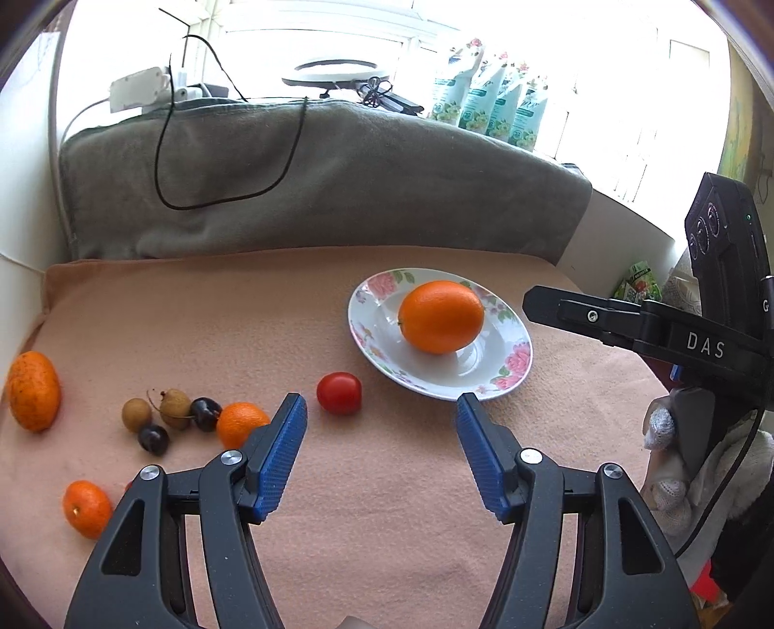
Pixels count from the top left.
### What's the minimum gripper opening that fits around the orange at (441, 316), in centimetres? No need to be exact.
roughly 7 cm

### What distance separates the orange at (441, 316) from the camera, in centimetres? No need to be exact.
roughly 25 cm

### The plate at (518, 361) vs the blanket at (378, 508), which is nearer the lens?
the blanket

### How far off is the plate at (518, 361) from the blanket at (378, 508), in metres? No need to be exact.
roughly 0.18 m

